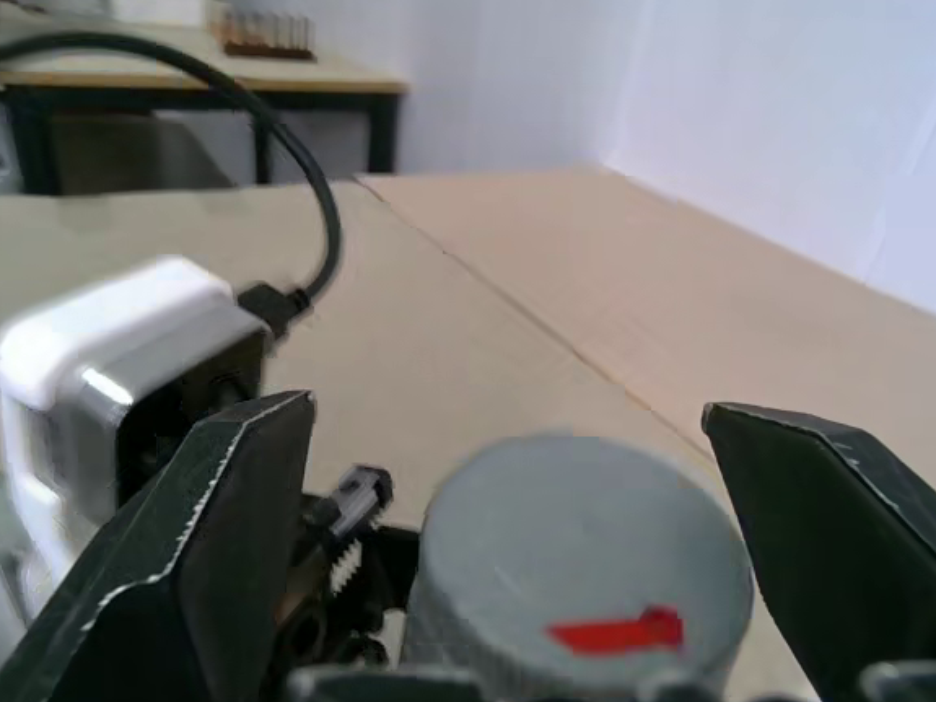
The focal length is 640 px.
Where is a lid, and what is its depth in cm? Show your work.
Pixel: (577, 572)
Edges: (420, 545), (752, 608)
Size in pixels = sqrt((752 - 420)^2 + (608 - 545)^2) = 338 px
Physical size ≈ 4.5 cm
Distance = focal length * physical size / size in pixels = 640 * 4.5 / 338 = 8.5 cm
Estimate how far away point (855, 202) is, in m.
0.654
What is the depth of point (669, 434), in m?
0.395
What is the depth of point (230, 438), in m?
0.074
